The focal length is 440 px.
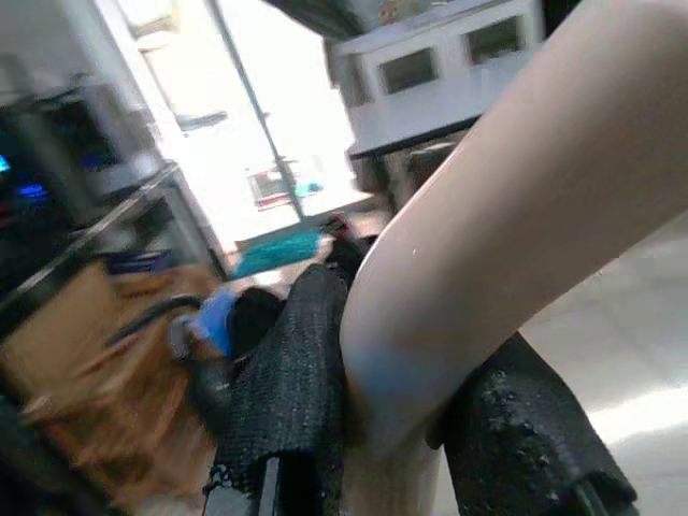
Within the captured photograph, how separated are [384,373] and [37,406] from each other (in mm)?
1151

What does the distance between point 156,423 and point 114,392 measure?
165 mm

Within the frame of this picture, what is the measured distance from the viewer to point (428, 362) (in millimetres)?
61

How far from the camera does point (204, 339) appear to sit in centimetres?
112.4

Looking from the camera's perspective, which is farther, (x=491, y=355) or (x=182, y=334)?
(x=182, y=334)

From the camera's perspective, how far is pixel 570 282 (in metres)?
0.068

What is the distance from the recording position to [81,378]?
972 mm

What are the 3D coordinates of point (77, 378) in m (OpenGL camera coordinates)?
(-0.601, -0.287, -0.974)

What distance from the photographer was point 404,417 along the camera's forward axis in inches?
2.63

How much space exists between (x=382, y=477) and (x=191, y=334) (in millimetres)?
1162

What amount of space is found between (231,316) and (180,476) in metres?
0.401

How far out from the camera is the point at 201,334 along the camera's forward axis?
1.124 meters

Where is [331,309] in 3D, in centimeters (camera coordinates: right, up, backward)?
(-0.2, -0.9, -7.0)

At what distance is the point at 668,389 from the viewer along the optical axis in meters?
0.969

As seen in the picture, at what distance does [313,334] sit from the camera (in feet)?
0.204

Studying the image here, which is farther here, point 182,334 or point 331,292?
point 182,334

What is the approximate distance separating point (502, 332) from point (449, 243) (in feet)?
0.053

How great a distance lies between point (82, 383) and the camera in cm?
96.1

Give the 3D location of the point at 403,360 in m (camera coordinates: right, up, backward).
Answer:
(0.008, -0.015, -0.061)

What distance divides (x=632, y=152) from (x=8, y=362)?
1.205 metres
